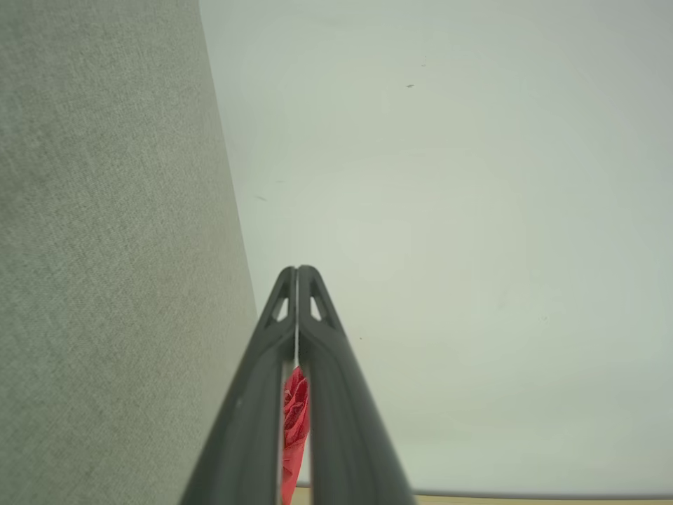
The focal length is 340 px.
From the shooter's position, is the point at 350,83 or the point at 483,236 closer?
the point at 350,83

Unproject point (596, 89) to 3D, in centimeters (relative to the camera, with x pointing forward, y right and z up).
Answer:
(46.3, 32.6, 20.5)

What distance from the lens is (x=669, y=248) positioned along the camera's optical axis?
1.767ft

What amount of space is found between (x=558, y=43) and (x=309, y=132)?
319 mm

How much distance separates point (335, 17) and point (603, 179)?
16.61 inches

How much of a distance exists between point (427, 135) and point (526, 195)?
167mm

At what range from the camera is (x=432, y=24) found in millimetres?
431

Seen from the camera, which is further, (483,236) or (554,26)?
(483,236)

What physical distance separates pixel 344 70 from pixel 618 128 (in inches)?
14.44

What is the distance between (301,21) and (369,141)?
17.0cm

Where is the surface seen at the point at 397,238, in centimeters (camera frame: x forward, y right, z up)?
(54.6, 9.3, 2.2)

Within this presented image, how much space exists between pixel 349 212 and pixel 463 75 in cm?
22.5

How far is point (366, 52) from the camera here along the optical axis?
440 mm

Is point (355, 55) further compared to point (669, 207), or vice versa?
point (669, 207)

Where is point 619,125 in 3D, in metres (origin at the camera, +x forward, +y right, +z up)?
(0.480, 0.368, 0.166)

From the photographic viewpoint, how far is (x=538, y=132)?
48.2cm

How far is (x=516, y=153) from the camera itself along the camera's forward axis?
19.35 inches

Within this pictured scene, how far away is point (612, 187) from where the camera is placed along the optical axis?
0.511m

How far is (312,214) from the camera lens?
526 mm

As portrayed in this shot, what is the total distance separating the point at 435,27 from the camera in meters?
0.432

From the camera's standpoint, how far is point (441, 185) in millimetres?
505
